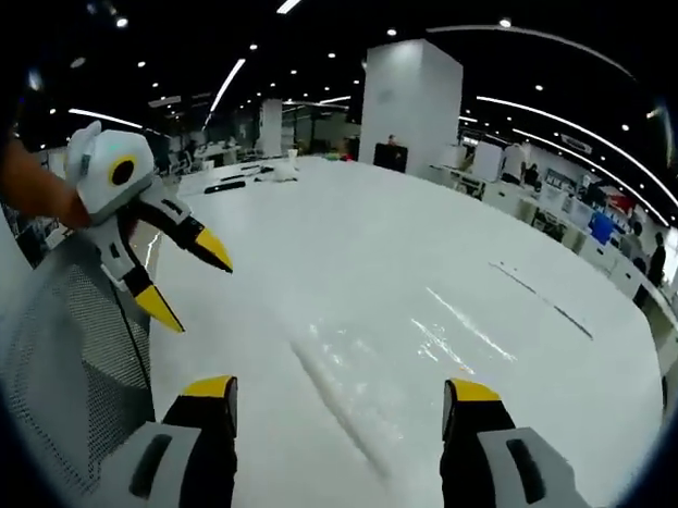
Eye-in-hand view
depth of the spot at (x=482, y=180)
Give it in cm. 179.4 cm
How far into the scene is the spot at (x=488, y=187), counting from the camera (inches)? 67.6 in
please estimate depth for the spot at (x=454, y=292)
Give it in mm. 315 mm
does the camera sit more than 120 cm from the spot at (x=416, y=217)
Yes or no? No
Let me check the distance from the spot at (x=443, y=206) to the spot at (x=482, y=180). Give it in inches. 61.3 in
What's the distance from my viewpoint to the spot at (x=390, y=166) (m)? 2.314 m
